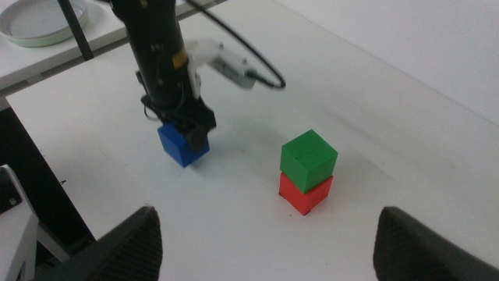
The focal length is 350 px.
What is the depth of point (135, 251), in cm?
9.5
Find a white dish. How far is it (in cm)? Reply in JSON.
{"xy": [33, 23], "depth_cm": 77.5}
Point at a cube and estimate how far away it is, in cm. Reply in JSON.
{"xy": [309, 156], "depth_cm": 41.6}
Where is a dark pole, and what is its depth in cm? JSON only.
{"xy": [72, 23], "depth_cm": 65.1}
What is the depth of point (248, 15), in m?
0.819
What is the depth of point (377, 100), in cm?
63.7
